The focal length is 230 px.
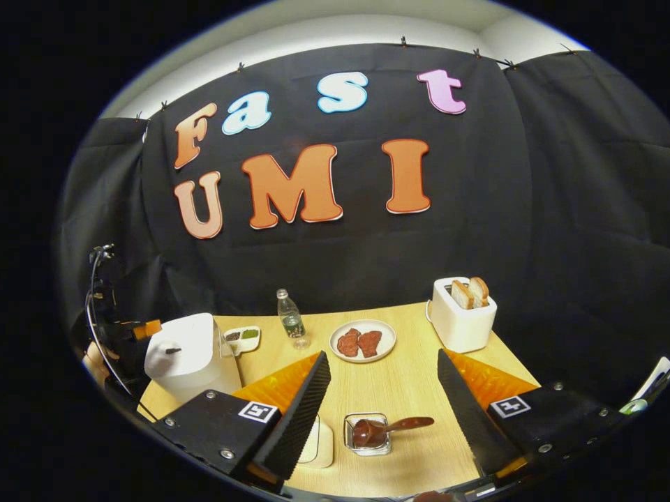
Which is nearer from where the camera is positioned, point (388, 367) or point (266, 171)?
point (388, 367)

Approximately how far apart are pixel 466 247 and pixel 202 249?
1106 millimetres

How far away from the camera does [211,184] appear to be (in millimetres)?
789

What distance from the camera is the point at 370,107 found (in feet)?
2.091

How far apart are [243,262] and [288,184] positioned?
15.60 inches

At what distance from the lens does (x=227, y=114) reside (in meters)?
0.698

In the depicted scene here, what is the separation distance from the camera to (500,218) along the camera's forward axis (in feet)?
2.272

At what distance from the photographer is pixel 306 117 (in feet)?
2.221

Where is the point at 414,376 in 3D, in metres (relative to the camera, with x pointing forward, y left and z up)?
(0.433, -0.174, -0.341)

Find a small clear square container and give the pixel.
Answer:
[368,434]

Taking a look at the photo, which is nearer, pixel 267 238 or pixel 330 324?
pixel 330 324

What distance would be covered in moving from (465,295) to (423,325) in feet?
0.783

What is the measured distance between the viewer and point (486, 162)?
636 millimetres

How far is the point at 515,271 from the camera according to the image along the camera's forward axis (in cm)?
74.1

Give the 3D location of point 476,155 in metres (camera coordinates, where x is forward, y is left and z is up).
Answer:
(0.639, -0.496, 0.408)

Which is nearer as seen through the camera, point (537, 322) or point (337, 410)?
point (337, 410)

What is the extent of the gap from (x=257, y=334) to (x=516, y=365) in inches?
32.04

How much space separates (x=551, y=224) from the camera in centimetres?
52.7
